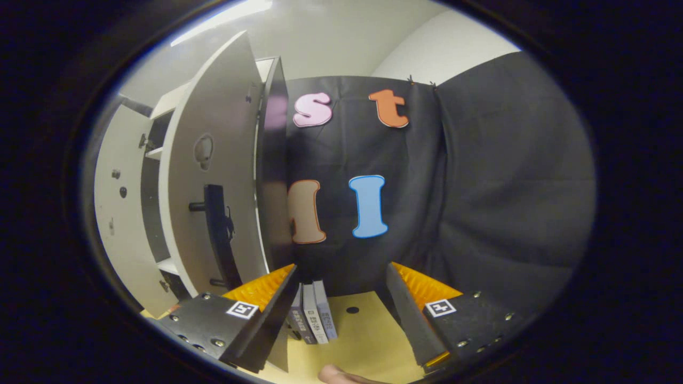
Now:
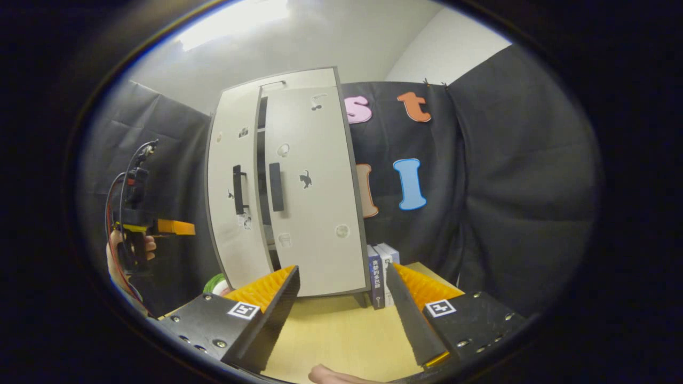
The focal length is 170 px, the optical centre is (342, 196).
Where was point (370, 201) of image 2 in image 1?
[315, 225]
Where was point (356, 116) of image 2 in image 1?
[311, 117]
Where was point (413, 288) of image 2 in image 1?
on the gripper
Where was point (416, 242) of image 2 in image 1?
[370, 277]
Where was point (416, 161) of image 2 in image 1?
[380, 178]
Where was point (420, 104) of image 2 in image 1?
[397, 106]
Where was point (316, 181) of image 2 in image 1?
hidden
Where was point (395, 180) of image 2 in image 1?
[350, 201]
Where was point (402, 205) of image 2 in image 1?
[356, 231]
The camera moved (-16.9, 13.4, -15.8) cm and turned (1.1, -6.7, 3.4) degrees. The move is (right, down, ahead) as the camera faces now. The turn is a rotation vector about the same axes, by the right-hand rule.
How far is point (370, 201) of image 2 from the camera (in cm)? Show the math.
Match in image 1: (315, 225)
Lens distortion: small
With the camera's turn undone = (315, 225) rotated by (-1.1, 6.7, -3.4) degrees = (337, 229)
Disparity in x = 337 - 370 = -33 px
Pixels from centre = 337 - 342 = -5 px
Depth = (focal length · move right - pixels from centre · move ahead) / disparity = (170 · (-16.9) - (-5) · (-15.8)) / (-33) = (-2873 - 79) / (-33) = -2952 / (-33) = 89.5 cm
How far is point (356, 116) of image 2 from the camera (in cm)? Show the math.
Match in image 1: (311, 117)
Lens distortion: too large to triangulate
Depth by eye ≈ 93.0 cm
